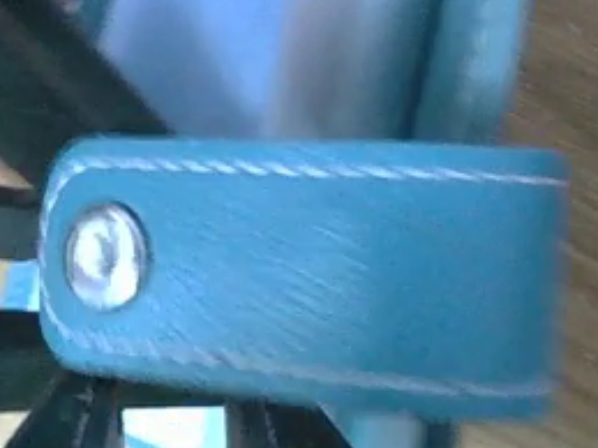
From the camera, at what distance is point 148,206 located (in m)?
0.078

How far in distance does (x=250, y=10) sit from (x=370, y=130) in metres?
0.034

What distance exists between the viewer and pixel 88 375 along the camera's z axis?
8.7 cm

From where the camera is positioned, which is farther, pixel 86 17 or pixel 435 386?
pixel 86 17

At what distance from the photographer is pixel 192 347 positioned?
7.7cm

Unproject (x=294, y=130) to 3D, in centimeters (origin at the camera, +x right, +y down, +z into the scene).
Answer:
(-0.1, -1.6, 15.6)

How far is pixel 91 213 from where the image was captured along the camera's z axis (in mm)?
79

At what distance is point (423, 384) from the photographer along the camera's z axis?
0.246 ft

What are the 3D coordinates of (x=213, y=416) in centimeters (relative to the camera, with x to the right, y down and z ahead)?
(-1.6, 3.5, 17.0)

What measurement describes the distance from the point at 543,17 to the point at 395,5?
0.095 ft

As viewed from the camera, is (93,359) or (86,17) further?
(86,17)

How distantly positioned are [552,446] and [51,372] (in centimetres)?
8.9

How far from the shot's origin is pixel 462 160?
0.074 metres

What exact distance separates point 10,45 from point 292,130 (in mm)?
72

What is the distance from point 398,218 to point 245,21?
99 mm

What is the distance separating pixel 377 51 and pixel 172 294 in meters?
0.086

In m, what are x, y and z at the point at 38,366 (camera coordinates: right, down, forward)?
(-0.031, 0.017, 0.107)

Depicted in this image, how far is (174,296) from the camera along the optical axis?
0.253 ft

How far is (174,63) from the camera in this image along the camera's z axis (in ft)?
0.556

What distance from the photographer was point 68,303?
0.079 meters
